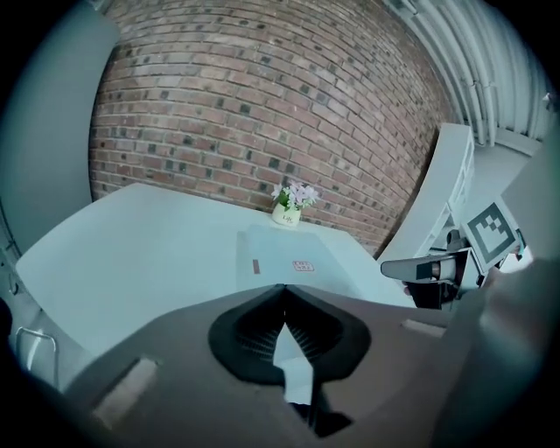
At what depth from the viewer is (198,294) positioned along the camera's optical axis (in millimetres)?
207

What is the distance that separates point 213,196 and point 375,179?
0.904 metres

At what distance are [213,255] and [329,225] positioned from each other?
0.666 m

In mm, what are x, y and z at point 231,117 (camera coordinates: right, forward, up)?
(-194, 416, 406)

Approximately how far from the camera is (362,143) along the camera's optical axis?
56.6 centimetres

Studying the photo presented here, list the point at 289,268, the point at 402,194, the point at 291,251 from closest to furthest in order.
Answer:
the point at 289,268, the point at 291,251, the point at 402,194

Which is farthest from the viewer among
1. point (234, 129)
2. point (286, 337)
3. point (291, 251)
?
point (234, 129)

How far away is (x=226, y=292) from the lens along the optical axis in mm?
234

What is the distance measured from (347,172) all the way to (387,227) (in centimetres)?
68.3

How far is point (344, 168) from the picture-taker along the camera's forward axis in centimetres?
61.6

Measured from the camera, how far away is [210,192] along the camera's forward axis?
0.543 meters

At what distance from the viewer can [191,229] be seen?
1.138 feet

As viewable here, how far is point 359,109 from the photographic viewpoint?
18.65 inches

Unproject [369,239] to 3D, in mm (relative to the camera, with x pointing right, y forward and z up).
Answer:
(711, 944, -140)

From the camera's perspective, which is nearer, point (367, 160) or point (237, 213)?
point (237, 213)

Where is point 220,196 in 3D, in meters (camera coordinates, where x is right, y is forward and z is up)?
(-0.274, 0.562, 0.116)

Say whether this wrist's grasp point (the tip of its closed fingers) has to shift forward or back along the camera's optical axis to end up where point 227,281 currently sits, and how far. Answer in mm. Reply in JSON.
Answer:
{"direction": "forward", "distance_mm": 148}

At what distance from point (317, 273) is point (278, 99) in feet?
2.062

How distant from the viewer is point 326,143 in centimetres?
54.0

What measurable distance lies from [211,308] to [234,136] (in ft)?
1.880

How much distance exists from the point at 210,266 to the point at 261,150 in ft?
1.541

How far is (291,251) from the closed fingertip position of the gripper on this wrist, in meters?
0.222

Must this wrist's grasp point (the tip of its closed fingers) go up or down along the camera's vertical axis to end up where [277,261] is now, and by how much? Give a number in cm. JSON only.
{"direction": "down", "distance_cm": 3.2}

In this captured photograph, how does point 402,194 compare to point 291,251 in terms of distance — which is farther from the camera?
point 402,194

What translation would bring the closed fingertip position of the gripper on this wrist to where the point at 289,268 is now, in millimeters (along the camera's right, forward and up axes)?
(9, 163, -46)

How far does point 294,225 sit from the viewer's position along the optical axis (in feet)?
1.898

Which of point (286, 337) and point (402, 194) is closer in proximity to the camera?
point (286, 337)
